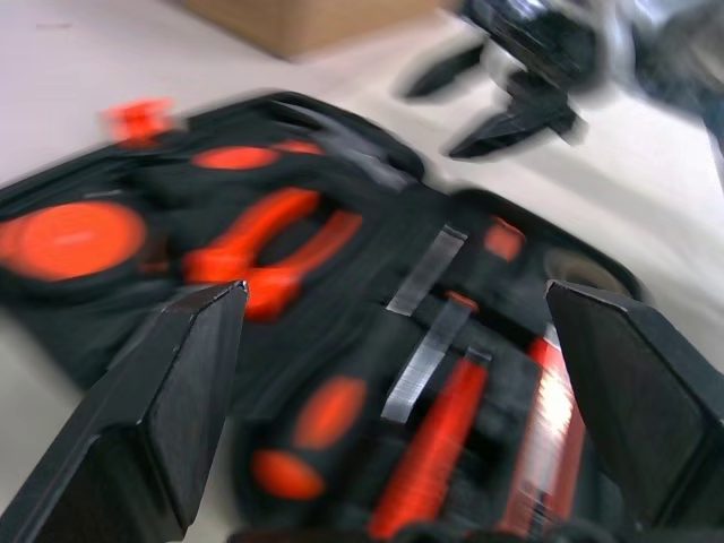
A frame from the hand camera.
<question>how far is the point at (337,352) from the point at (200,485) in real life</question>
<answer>0.110 metres</answer>
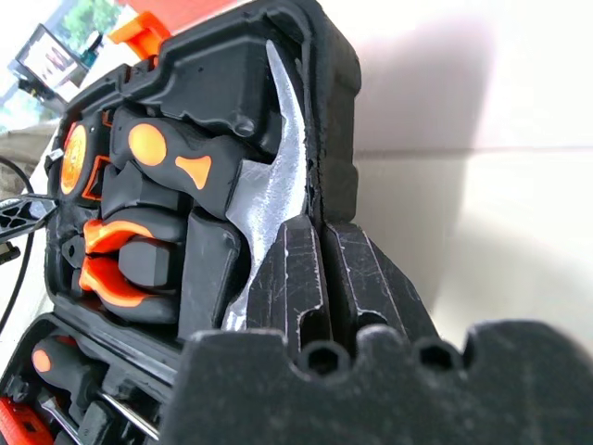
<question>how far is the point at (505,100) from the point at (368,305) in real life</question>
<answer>0.128 metres</answer>
